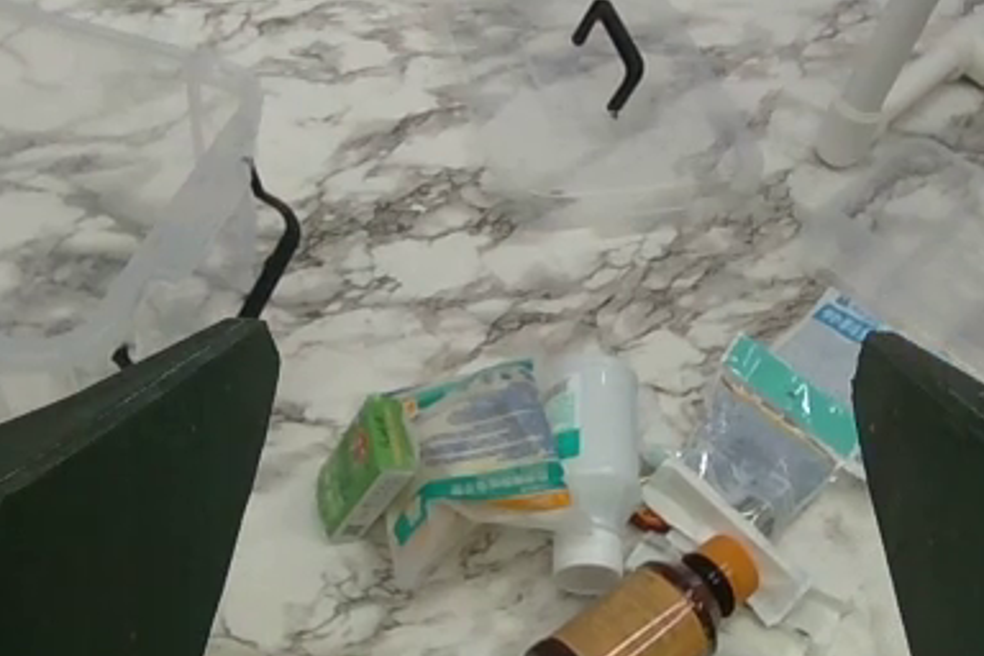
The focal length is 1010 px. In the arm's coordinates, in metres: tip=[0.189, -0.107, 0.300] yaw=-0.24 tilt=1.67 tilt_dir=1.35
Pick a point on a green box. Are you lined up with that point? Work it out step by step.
Green box: pixel (372, 462)
Going straight down, the gripper lands: below the picture
Error right in the picture ≈ -0.034 m
Error up in the picture ≈ 0.121 m
Picture right, in the arm's axes = (cos(yaw), sin(yaw)) = (cos(-0.24), sin(-0.24)) = (0.971, -0.238)
Picture up, in the arm's axes = (-sin(yaw), cos(yaw)) = (0.238, 0.971)
Move = error right × picture right + error up × picture up = -0.034 × (0.971, -0.238) + 0.121 × (0.238, 0.971) = (-0.004, 0.126) m
Goal = tip + move = (0.189, -0.107) + (-0.004, 0.126) = (0.185, 0.019) m
Distance to move = √((-0.004)² + 0.126²) = 0.126 m
Lined up (within 0.02 m)? 0.126 ≥ 0.02, so no
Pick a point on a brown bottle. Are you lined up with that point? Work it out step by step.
Brown bottle: pixel (629, 641)
Going straight down, the gripper lands: below the picture
Error right in the picture ≈ 0.070 m
Error up in the picture ≈ 0.064 m
Picture right, in the arm's axes = (cos(yaw), sin(yaw)) = (cos(-0.24), sin(-0.24)) = (0.971, -0.238)
Picture up, in the arm's axes = (-sin(yaw), cos(yaw)) = (0.238, 0.971)
Move = error right × picture right + error up × picture up = 0.070 × (0.971, -0.238) + 0.064 × (0.238, 0.971) = (0.083, 0.045) m
Goal = tip + move = (0.189, -0.107) + (0.083, 0.045) = (0.272, -0.062) m
Distance to move = √(0.083² + 0.045²) = 0.094 m
Lined up (within 0.02 m)? 0.094 ≥ 0.02, so no
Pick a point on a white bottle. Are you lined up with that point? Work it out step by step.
White bottle: pixel (595, 462)
Going straight down, the gripper lands: below the picture
Error right in the picture ≈ 0.056 m
Error up in the picture ≈ 0.139 m
Picture right, in the arm's axes = (cos(yaw), sin(yaw)) = (cos(-0.24), sin(-0.24)) = (0.971, -0.238)
Picture up, in the arm's axes = (-sin(yaw), cos(yaw)) = (0.238, 0.971)
Move = error right × picture right + error up × picture up = 0.056 × (0.971, -0.238) + 0.139 × (0.238, 0.971) = (0.087, 0.122) m
Goal = tip + move = (0.189, -0.107) + (0.087, 0.122) = (0.276, 0.015) m
Distance to move = √(0.087² + 0.122²) = 0.150 m
Lined up (within 0.02 m)? 0.150 ≥ 0.02, so no
